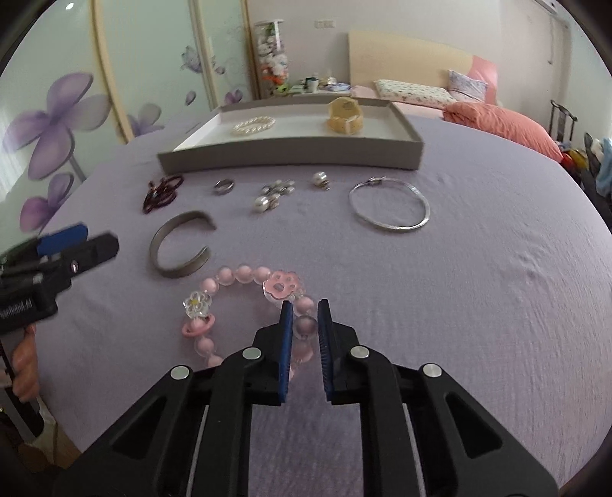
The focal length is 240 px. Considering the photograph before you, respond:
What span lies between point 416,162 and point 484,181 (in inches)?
4.01

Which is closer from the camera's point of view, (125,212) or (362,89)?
(125,212)

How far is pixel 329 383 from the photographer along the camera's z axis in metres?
0.065

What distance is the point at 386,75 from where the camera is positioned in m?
1.586

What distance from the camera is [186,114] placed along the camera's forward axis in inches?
42.22

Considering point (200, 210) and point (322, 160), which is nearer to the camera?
point (200, 210)

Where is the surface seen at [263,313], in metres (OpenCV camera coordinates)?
(-0.026, 0.039, 0.138)

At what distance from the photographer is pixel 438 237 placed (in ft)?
0.549

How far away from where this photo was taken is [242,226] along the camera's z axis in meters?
0.190

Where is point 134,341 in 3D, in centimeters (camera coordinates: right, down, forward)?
(-12.1, 6.6, 12.5)

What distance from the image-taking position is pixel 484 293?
130mm

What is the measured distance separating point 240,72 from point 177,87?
84.9 cm

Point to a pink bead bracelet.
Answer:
(244, 275)

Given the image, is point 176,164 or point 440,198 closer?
point 440,198

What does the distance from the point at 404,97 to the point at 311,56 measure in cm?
94.7

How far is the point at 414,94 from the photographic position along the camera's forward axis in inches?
53.23

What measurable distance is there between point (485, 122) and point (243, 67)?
1877 mm

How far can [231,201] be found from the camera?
21.5cm
